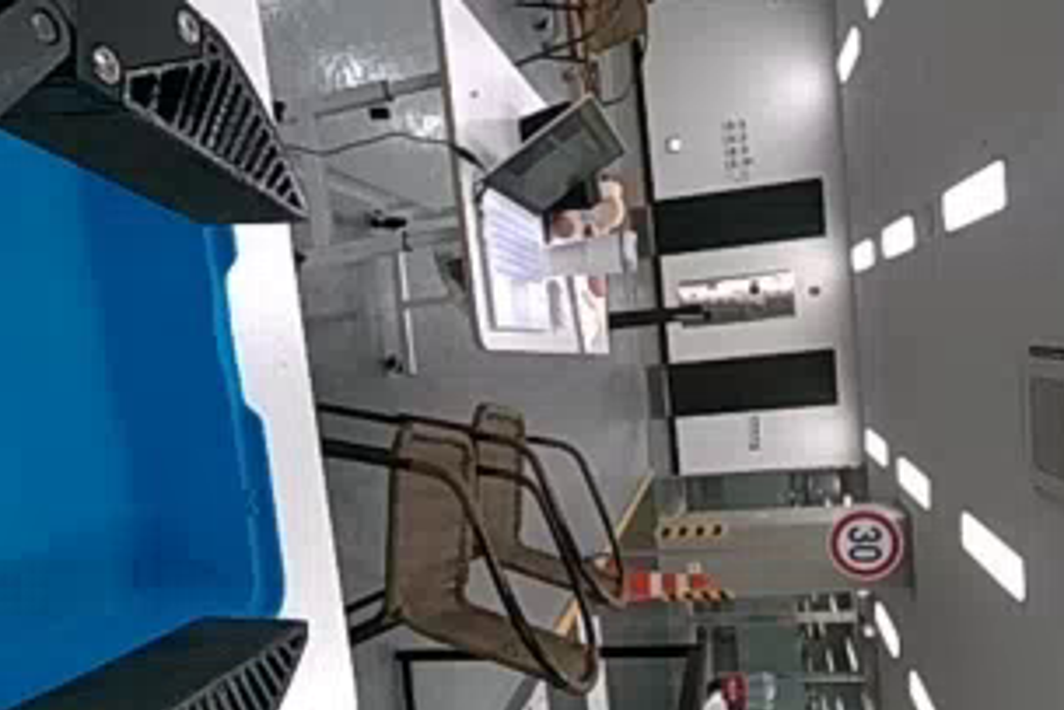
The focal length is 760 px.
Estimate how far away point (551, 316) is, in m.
1.66
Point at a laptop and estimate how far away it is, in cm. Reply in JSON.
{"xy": [575, 148], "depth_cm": 137.2}
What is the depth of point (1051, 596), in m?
4.37
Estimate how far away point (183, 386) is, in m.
0.42
